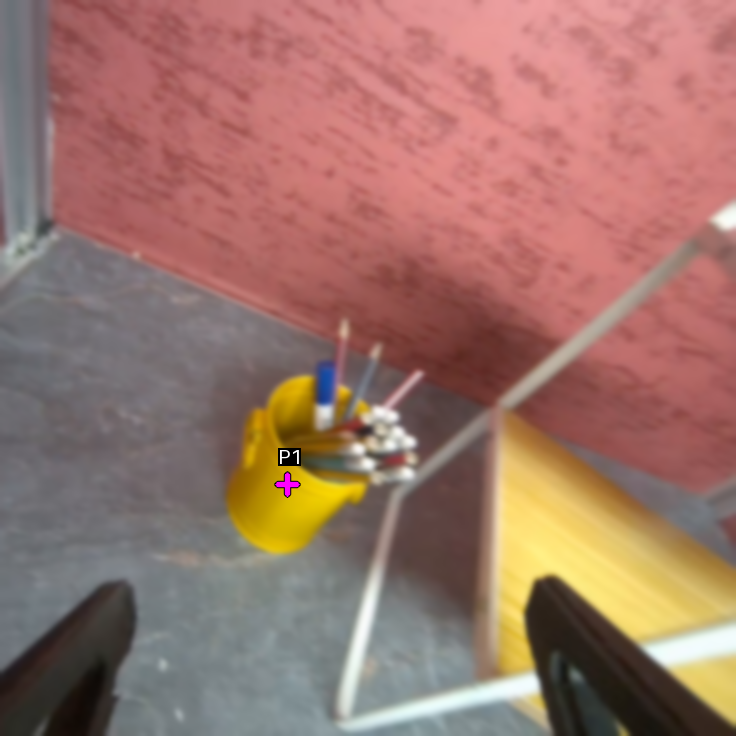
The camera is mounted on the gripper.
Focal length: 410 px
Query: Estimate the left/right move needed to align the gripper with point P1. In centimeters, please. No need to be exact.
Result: Laterally, point P1 lies away from the gripper tips by 3cm to the left.
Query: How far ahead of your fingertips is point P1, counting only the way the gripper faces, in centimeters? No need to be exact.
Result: Along the tool axis, point P1 sits beyond the tool tip by 17cm.
